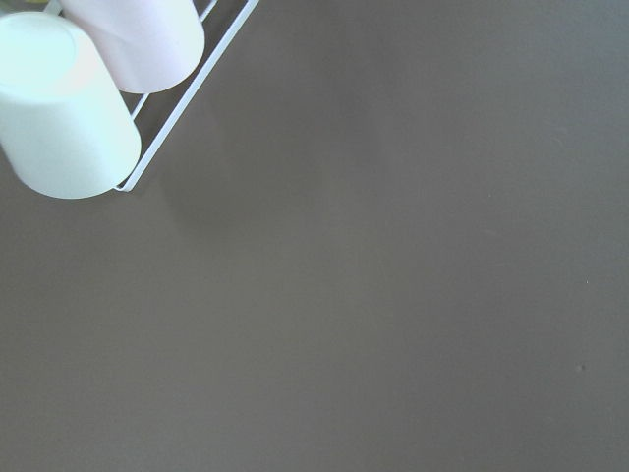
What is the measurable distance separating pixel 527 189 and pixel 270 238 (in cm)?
20.0

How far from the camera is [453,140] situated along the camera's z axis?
13.77 inches

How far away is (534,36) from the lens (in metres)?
0.346

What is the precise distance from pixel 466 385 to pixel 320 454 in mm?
125

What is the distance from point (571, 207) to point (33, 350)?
1.415ft

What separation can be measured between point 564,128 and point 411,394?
235 mm

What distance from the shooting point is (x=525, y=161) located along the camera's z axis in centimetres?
34.9

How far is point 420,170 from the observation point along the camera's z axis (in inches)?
13.82

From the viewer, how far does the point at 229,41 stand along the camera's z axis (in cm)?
34.5

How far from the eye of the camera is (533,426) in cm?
35.3

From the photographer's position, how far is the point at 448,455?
35.1 centimetres

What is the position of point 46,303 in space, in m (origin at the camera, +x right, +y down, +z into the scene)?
(-0.208, 0.050, 0.354)

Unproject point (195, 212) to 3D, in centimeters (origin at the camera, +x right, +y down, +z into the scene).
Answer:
(-9.3, -2.0, 35.4)

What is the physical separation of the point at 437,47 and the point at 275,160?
150 mm

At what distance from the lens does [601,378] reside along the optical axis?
0.352 m

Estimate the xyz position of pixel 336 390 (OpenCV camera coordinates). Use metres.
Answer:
(0.017, 0.119, 0.356)

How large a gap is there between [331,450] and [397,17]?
0.337 meters

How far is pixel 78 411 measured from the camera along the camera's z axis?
360mm
